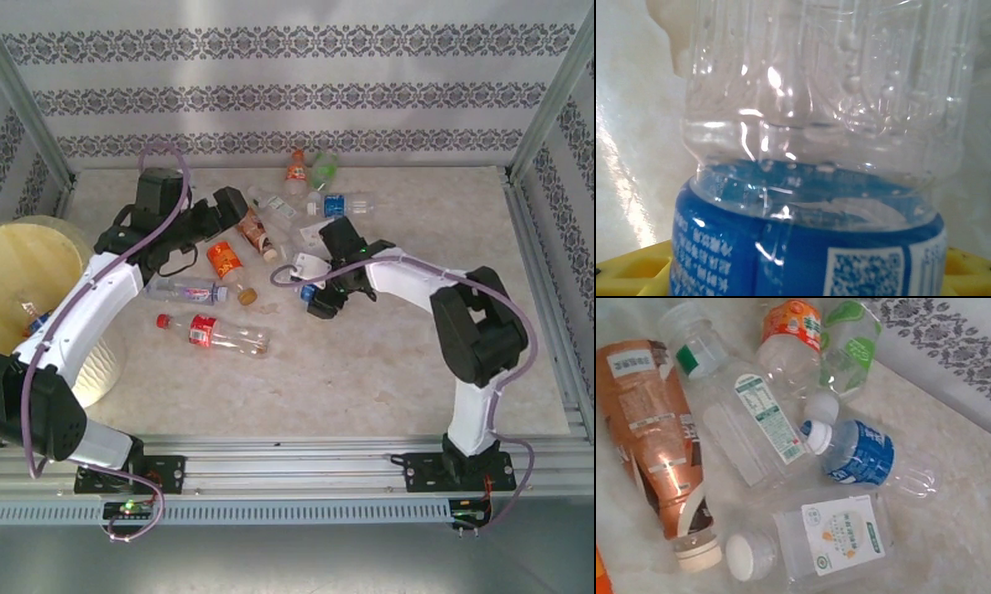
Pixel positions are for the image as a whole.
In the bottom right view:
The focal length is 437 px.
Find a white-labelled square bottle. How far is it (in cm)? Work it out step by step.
Location: (830, 535)
Opposite edges: (796, 492), (820, 591)
Apparent span = √((820 - 796)² + (591 - 492)²) = 102 px
Actual span ≈ 8.3 cm
Distance from the camera = focal length · actual span / apparent span = 437 · 8.3 / 102 = 35.6 cm
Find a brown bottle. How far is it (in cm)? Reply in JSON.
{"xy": [654, 431], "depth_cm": 28.8}
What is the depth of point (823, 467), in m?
0.45
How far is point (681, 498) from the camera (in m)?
0.31
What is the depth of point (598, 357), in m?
0.28
